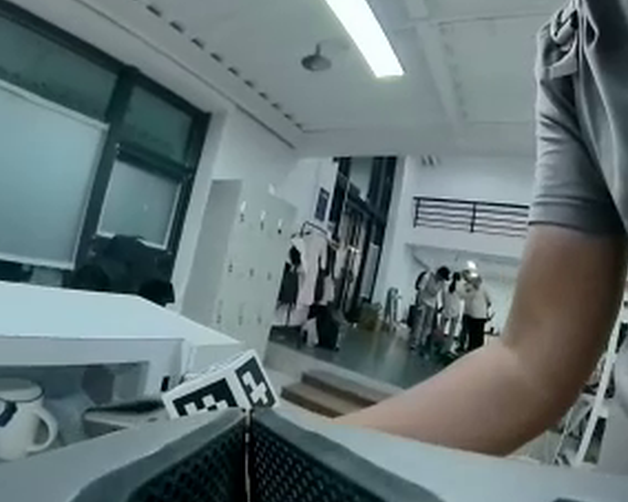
The point at (5, 200) is further than the point at (182, 370) by how much?

1.37 metres.

The point at (286, 270) is further than the point at (40, 193) by how much?

2.11 metres.

The point at (76, 138) is further than the point at (149, 357) by how much?

1.82 metres.

Tell me the distance from the viewpoint to the point at (487, 25).

1.90 metres.

what is distance between the point at (487, 25) and the point at (40, 193)

3.42 metres.

Please estimate how far the point at (286, 270) lies from the point at (5, 200).

3.07 metres.

